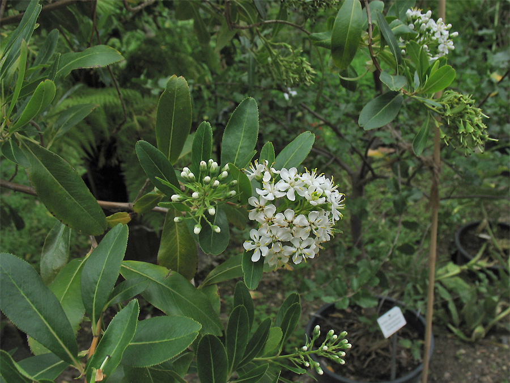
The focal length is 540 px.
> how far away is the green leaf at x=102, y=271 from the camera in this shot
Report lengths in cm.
~38.4 cm
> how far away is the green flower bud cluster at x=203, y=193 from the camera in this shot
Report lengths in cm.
~39.6 cm
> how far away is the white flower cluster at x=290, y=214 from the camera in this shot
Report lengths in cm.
~38.1 cm
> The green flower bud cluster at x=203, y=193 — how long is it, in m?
~0.054 m
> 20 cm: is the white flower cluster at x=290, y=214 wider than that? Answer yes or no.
No
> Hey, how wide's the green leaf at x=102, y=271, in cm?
~2.5 cm
